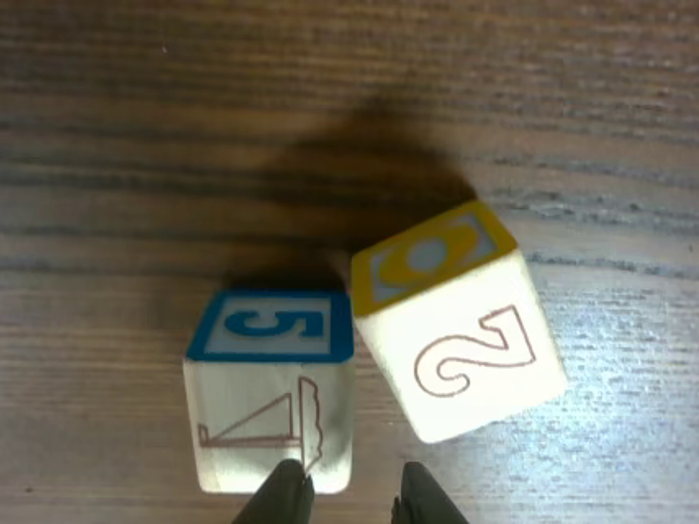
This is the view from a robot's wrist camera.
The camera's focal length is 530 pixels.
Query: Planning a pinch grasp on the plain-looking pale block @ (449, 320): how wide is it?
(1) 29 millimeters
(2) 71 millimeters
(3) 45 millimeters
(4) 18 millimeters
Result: 1
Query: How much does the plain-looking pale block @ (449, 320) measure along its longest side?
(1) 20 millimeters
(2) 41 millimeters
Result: 2
